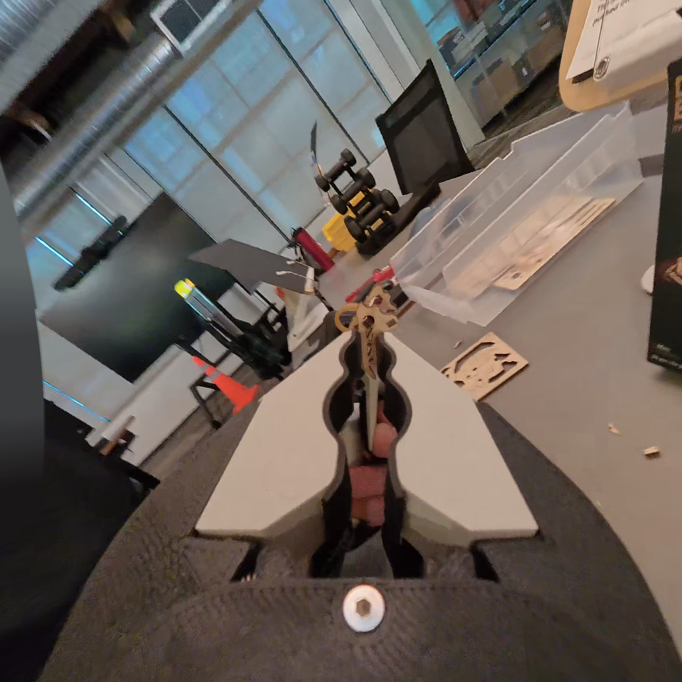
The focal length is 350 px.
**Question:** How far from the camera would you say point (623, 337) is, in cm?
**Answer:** about 28.0 centimetres

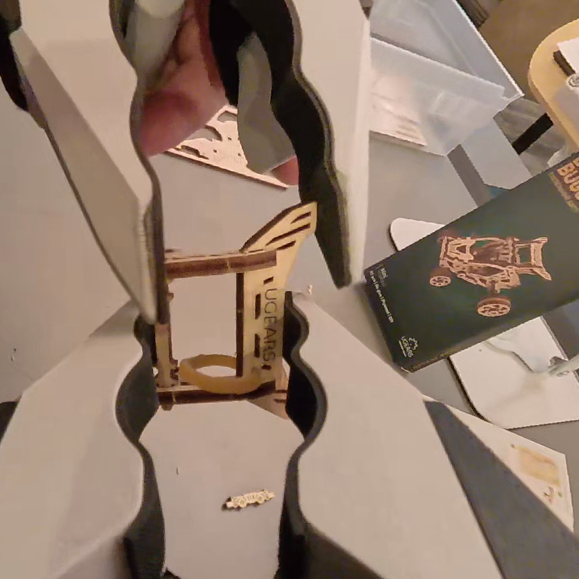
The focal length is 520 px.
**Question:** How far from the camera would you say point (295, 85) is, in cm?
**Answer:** about 12.7 centimetres

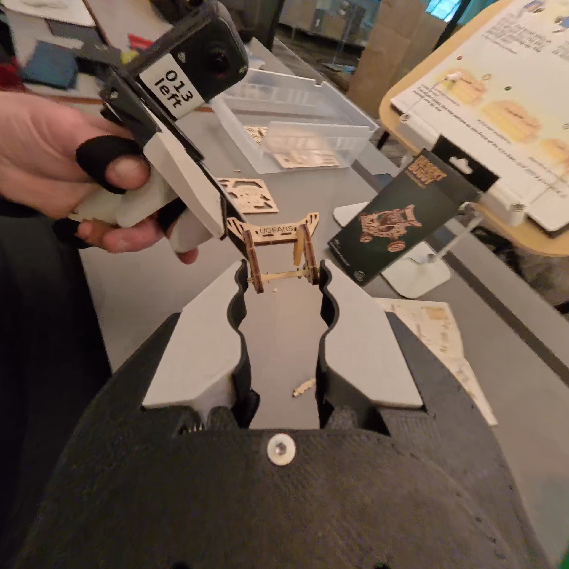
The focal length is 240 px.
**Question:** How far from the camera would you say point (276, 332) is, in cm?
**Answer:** about 29.5 centimetres

